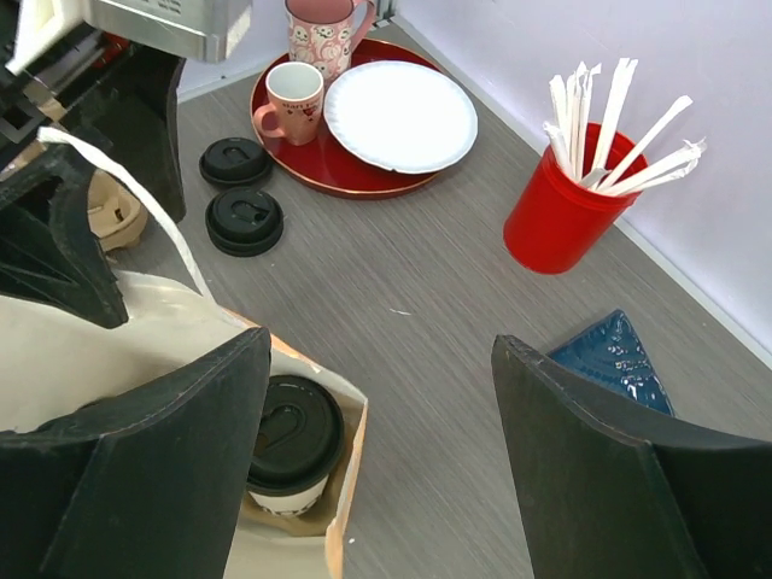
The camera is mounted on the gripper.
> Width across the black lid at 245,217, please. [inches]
3.5
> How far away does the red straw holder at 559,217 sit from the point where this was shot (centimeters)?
50.9
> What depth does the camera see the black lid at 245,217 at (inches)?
21.6
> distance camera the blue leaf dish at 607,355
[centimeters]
52.6
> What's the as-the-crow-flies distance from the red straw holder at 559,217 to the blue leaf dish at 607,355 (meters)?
0.164
